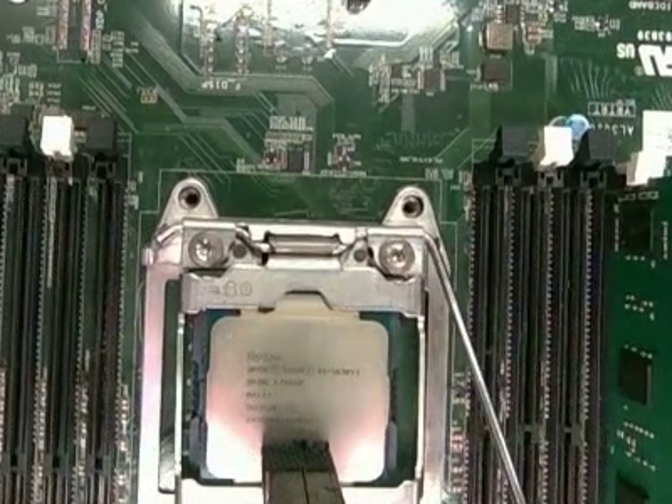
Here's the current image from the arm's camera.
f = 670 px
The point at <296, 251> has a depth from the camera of 16 cm.
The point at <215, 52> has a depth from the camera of 16 cm.
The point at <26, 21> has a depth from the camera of 16 cm.
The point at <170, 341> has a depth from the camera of 16 cm.
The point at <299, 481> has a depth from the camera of 14 cm.
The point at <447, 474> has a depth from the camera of 17 cm.
